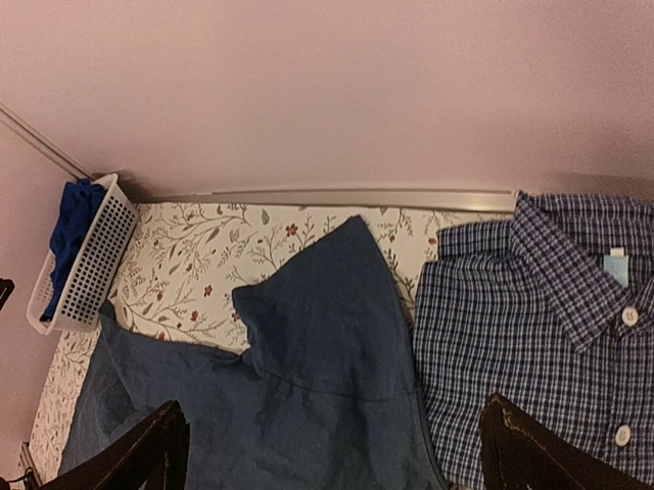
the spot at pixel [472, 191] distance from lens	33.6 cm
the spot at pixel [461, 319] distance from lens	24.5 cm
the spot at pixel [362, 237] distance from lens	36.1 cm
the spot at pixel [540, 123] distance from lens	23.0 cm
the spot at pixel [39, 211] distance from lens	64.3 cm
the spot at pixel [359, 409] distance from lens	27.0 cm
